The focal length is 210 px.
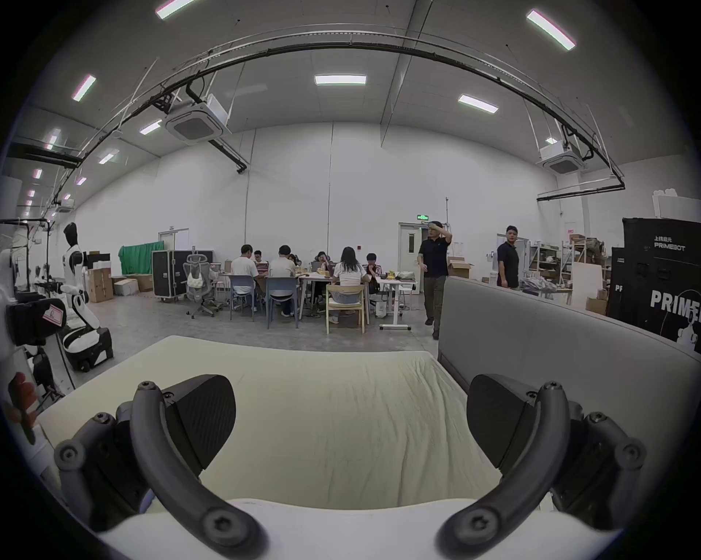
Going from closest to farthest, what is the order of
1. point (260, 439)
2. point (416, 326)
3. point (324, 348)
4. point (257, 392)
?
point (260, 439), point (257, 392), point (324, 348), point (416, 326)

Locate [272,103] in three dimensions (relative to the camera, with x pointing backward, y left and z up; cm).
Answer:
(-419.6, 219.6, 499.9)

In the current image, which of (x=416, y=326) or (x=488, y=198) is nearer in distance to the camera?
(x=416, y=326)

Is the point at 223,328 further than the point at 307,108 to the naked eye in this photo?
No

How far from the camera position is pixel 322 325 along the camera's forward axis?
329.6 centimetres

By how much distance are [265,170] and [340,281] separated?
4.995 metres

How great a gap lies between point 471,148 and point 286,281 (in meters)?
7.529

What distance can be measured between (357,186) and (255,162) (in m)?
3.422

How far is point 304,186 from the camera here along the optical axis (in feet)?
18.632

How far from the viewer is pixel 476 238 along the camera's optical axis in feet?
19.799

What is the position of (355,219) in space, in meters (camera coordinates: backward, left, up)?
(-5.848, -0.158, 1.761)

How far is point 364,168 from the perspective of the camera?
5676 mm

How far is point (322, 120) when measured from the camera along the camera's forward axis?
536.2cm

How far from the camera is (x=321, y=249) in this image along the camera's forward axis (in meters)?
5.905

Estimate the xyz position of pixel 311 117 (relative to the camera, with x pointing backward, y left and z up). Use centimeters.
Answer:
(-517.7, 123.0, 512.5)

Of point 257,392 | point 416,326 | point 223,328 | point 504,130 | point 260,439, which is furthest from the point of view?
point 504,130

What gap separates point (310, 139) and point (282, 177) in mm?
1549

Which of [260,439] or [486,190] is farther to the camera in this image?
[486,190]

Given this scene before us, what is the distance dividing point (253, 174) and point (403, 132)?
499.7 cm

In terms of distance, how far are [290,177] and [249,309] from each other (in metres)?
4.062

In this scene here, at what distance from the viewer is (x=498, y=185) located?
5.814m

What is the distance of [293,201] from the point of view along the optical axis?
5.721 m

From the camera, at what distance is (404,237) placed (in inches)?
237.35
